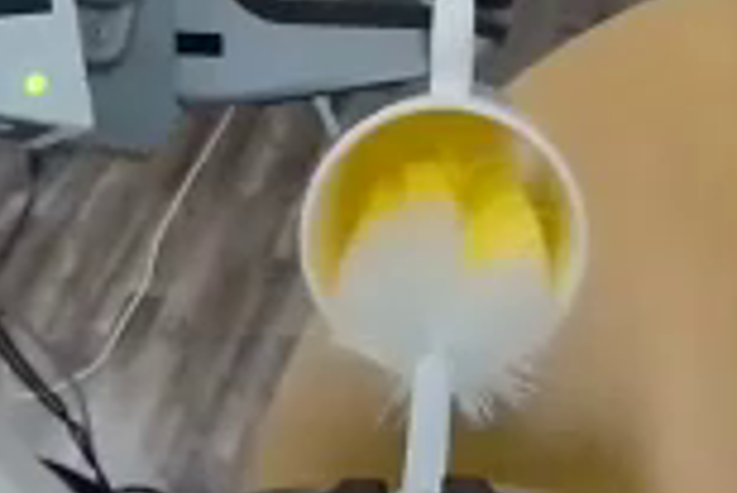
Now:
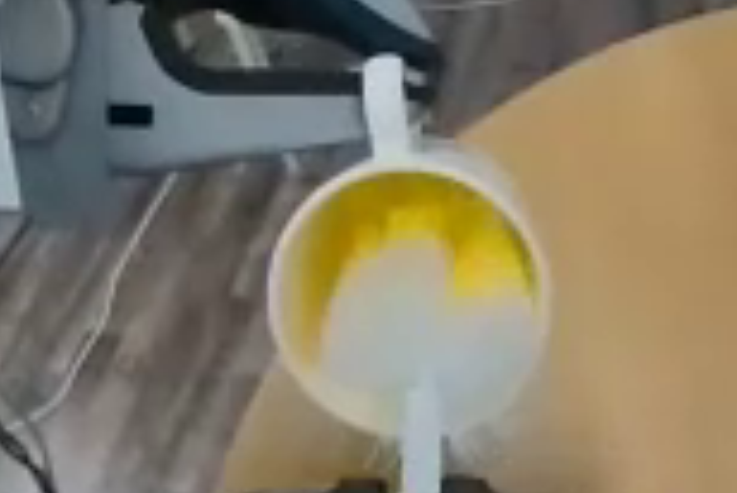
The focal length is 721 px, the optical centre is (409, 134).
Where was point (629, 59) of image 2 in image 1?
[682, 6]
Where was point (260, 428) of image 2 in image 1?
[297, 389]
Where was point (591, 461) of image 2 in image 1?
[630, 428]
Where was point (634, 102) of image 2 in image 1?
[684, 53]
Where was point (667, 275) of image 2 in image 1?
[720, 230]
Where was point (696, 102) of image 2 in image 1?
out of view
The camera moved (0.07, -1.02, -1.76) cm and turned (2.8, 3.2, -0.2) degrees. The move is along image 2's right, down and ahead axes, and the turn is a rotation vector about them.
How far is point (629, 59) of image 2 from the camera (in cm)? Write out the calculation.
Match in image 1: (682, 6)
Lens distortion: too large to triangulate
Depth by eye ≈ 59.6 cm
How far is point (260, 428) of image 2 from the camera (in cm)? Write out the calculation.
Match in image 1: (297, 389)
Lens distortion: too large to triangulate
Depth by eye ≈ 40.6 cm
